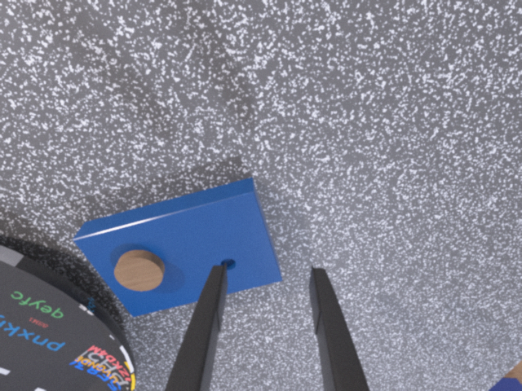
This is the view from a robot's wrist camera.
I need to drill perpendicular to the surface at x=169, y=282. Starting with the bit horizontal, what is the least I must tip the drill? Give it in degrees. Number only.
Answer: 90
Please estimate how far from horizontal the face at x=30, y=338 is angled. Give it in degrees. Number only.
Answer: 0
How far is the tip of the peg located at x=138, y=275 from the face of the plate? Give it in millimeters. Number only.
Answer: 6
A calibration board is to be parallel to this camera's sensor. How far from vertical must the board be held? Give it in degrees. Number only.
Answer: 59
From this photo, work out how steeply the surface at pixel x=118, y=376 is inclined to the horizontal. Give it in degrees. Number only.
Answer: 27
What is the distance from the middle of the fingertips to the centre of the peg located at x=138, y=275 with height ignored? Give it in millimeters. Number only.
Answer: 74
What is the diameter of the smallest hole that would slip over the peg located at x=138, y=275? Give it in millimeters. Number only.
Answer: 26
